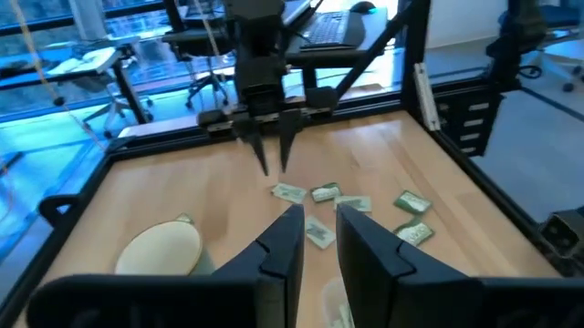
From the camera's point of view, how much farther is the spot at pixel (60, 75) than the spot at pixel (482, 142) (cm)? Tell me briefly.
Something like 83.6 cm.
Range to the spot at pixel (435, 171) (cm)? Tell me briefly.
Approximately 53.4 cm.
how far away is the spot at pixel (450, 195) from the camera in this shot
Give it in cm. Tell me briefly.
Approximately 48.3 cm.
Estimate how far the spot at pixel (435, 171) lies from the spot at pixel (456, 227) in the physical scene. Give it in cm. Answer in a sentence.
It's about 13.1 cm.
32 cm — is the spot at pixel (456, 227) closer than that to the camera?
No
How far does the spot at pixel (27, 179) lie from the point of view of this shot (cm)? Tell me briefly.
Depth: 237.7 cm.
